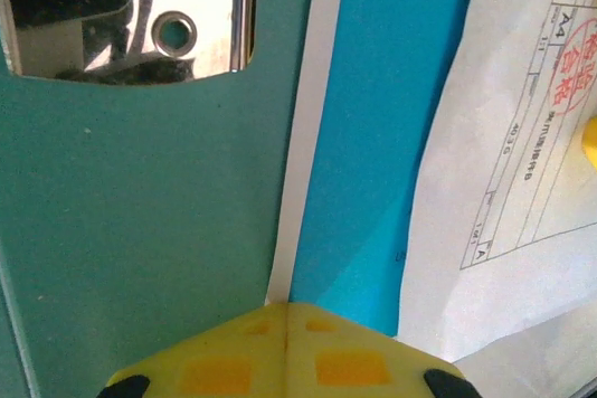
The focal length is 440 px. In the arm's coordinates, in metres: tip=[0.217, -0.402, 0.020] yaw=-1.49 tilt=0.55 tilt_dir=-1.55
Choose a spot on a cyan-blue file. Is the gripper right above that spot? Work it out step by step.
Cyan-blue file: pixel (401, 96)
Spot straight below the gripper: (284, 324)
Error right in the image ≈ 0.026 m
Error up in the image ≈ 0.046 m
Image right, in the arm's axes = (cos(yaw), sin(yaw)) = (cos(-1.49), sin(-1.49)) = (0.081, -0.997)
Image up, in the arm's axes = (-sin(yaw), cos(yaw)) = (0.997, 0.081)
Move = error right × image right + error up × image up = 0.026 × (0.081, -0.997) + 0.046 × (0.997, 0.081) = (0.048, -0.022) m
Target = tip + move = (0.217, -0.402) + (0.048, -0.022) = (0.265, -0.424) m
Length of the move = √(0.048² + (-0.022)²) = 0.053 m
Lined up (within 0.02 m)? 0.053 ≥ 0.02, so no
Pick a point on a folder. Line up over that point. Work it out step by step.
Folder: pixel (145, 209)
Spot straight below the gripper: (284, 324)
Error right in the image ≈ -0.024 m
Error up in the image ≈ 0.038 m
Image right, in the arm's axes = (cos(yaw), sin(yaw)) = (cos(-1.49), sin(-1.49)) = (0.081, -0.997)
Image up, in the arm's axes = (-sin(yaw), cos(yaw)) = (0.997, 0.081)
Move = error right × image right + error up × image up = -0.024 × (0.081, -0.997) + 0.038 × (0.997, 0.081) = (0.036, 0.027) m
Target = tip + move = (0.217, -0.402) + (0.036, 0.027) = (0.253, -0.375) m
Length of the move = √(0.036² + 0.027²) = 0.045 m
Lined up already (within 0.02 m)? 0.045 ≥ 0.02, so no
